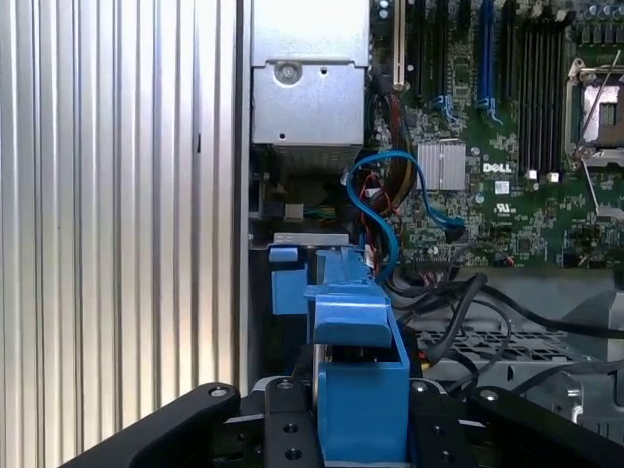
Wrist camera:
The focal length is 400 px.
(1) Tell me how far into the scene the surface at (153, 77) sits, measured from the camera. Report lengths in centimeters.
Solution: Around 37.8 centimeters
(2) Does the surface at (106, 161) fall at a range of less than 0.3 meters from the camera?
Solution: No
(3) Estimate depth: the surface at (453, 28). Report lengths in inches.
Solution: Around 14.2 inches
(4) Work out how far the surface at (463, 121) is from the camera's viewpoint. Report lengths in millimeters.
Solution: Around 364 millimeters
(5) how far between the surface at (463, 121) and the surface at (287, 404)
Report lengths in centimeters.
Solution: Around 33.2 centimeters
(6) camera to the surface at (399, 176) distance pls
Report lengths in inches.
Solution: Around 12.0 inches
